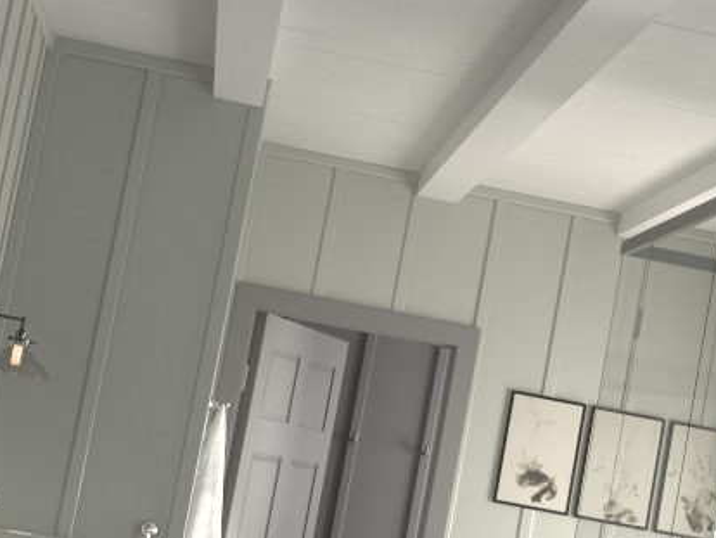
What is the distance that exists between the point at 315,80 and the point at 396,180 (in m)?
1.23

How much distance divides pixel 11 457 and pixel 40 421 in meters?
0.15

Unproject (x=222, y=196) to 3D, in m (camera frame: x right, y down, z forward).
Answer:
(-0.46, -0.24, 5.17)

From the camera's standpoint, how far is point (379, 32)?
4.44 metres

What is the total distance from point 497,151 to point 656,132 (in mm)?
549

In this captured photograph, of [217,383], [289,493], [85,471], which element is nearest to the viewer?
[85,471]

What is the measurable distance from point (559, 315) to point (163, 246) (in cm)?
189

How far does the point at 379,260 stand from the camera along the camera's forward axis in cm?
624

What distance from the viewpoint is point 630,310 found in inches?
173

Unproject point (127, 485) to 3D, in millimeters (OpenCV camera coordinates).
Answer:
(-767, 717, 5029)

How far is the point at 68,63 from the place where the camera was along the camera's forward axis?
5168mm

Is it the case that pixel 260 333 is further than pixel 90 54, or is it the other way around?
pixel 260 333

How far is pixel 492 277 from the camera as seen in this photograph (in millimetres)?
6273

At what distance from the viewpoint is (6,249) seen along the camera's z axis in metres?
5.06

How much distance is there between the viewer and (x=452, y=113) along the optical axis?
5.23 m

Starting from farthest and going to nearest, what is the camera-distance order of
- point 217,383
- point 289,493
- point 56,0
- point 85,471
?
point 289,493 → point 217,383 → point 85,471 → point 56,0

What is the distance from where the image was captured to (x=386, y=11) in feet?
13.9

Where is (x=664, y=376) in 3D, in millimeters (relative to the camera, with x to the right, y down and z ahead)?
(789, 277, 3939)

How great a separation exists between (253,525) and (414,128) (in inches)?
72.7

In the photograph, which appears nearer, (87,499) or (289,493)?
(87,499)

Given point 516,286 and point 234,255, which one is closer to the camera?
point 234,255

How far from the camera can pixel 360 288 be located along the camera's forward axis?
6218mm

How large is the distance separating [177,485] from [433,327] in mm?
1554
